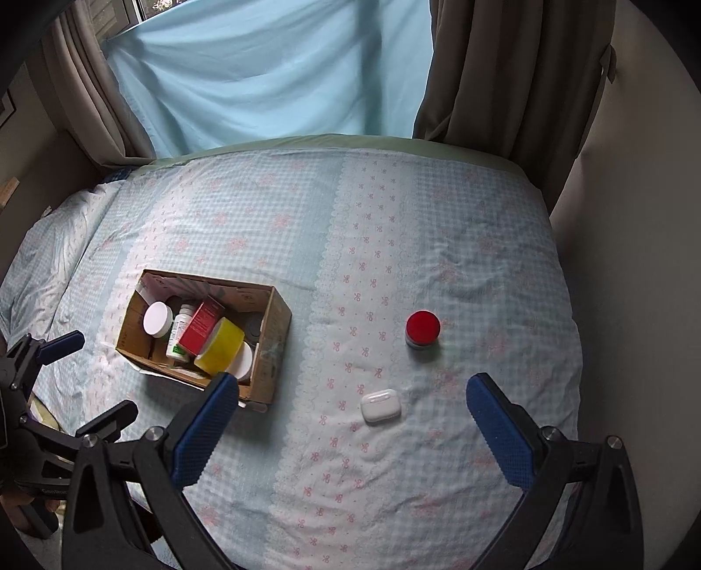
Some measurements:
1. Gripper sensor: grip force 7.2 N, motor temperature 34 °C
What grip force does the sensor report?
The reported grip force is 7.2 N.
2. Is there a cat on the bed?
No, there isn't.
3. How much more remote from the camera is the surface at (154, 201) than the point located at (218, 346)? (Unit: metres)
roughly 0.271 meters
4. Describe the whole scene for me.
A bed with a pale blue and white checked cover, decorated with small pink motifs, stands by a window hung with light blue fabric and dark curtains. On it are an open cardboard box holding several containers, a small white case and a round container with a red lid. Dark gripper parts with blue pads reach in from the bottom of the view.
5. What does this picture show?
It shows a few small items and an open box of containers on a patterned bed, with gripper jaws at the edge of the view.
